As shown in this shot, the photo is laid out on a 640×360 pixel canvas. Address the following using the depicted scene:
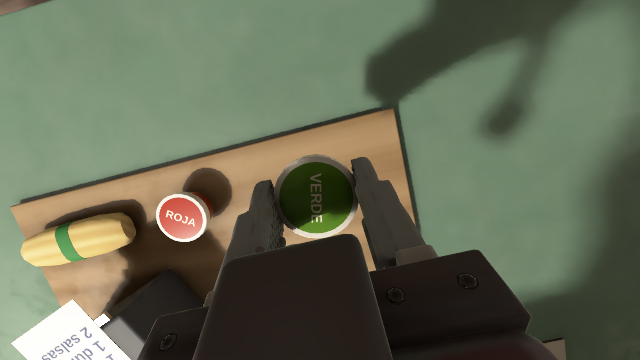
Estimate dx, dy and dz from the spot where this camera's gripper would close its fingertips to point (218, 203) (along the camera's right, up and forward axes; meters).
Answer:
(-0.105, -0.020, 0.112)

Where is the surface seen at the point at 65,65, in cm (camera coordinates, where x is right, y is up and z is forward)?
(-25.2, 11.3, 25.2)

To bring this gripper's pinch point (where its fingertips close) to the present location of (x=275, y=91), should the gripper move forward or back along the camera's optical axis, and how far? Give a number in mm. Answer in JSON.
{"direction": "forward", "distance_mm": 97}

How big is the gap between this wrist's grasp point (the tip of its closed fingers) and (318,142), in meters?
0.106

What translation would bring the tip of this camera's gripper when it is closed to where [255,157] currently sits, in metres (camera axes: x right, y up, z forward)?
(-0.063, 0.028, 0.101)

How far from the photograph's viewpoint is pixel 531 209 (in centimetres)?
27.6

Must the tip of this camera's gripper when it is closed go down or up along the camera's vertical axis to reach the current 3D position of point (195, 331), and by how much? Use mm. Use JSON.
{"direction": "down", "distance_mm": 36}

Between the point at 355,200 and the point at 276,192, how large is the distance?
0.045 meters

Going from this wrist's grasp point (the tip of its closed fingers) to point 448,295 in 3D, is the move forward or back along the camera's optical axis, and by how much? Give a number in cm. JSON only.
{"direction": "back", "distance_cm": 9.8}

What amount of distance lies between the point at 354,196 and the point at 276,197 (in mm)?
44

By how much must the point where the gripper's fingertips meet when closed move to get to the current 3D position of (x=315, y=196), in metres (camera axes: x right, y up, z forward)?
(0.000, -0.004, -0.014)

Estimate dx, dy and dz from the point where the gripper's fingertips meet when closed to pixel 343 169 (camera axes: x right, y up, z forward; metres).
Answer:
(0.016, 0.011, -0.017)

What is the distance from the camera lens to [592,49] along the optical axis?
0.243 meters

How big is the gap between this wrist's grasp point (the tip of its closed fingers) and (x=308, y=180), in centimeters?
1.7

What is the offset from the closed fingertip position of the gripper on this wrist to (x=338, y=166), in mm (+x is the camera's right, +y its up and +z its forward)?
(13, 12, -18)

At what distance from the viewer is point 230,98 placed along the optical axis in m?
0.257

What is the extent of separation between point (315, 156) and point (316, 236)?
0.154ft

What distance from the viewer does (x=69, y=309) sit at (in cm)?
21.2

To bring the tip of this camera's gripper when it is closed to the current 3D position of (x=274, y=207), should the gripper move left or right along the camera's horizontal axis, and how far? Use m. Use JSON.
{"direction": "left", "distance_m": 0.023}

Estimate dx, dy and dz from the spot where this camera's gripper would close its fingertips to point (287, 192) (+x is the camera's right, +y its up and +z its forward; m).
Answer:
(-0.016, -0.002, -0.014)
